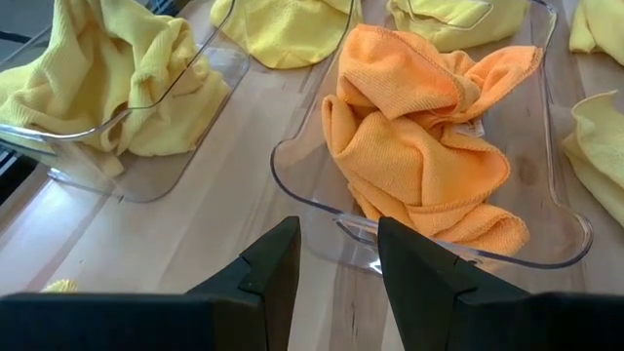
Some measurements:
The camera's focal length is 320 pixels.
I want to know how far the yellow towel at (595, 144) is from the camera. (in mm) Tell me briefly.
About 288 millimeters from the camera.
Need to know: does aligning with the orange towel at (423, 171) require a leftward move of the jaws? Answer yes or no.
No
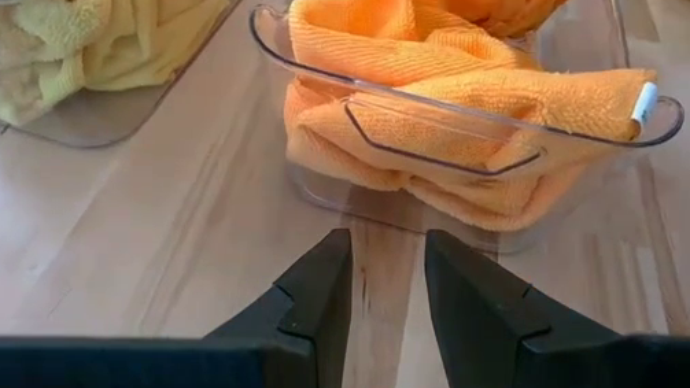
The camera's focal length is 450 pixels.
I want to know how far the towel at (369, 22) is from the camera. (in mm) Tell me briefly.
About 217 millimeters from the camera.
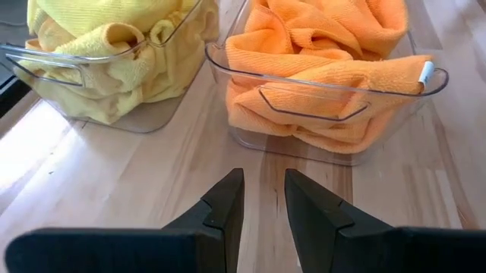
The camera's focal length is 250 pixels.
I want to know how far the orange towel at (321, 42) is from the camera. (in mm) Tell me briefly.
About 219 millimeters from the camera.
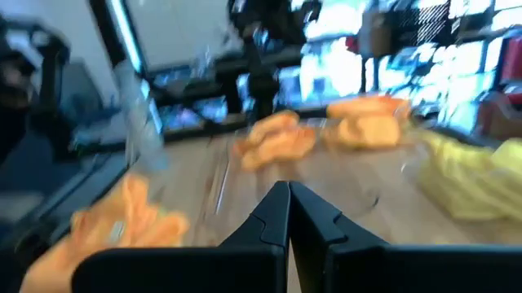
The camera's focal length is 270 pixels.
I want to know how far the orange towel at (124, 223) is from the camera. (in mm) Tell me briefly.
About 335 millimeters from the camera.
